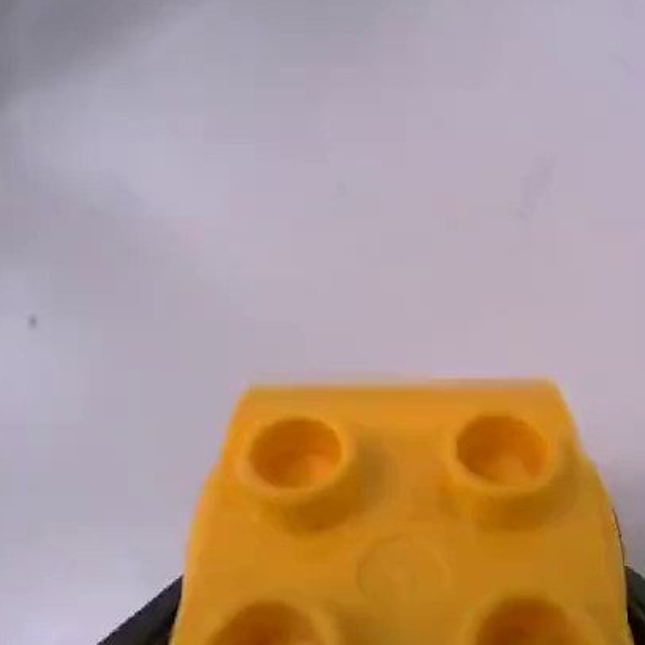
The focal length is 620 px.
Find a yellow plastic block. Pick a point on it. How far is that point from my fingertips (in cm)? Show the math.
Where the fingertips would meet: at (412, 604), depth ≈ 9.5 cm
Yellow plastic block: at (405, 560), depth ≈ 6.5 cm
Forward = object depth − fingertip depth = 6.5 − 9.5 = -3.0 cm
Right of the fingertips ≈ -0.1 cm
Down from the fingertips ≈ -1.6 cm
Distance = √(forward² + right² + down²) = √((-3.0)² + (-0.1)² + (-1.6)²) = 3.4 cm
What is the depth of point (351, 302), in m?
0.176
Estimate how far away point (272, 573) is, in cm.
6.4
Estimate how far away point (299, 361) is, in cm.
17.4
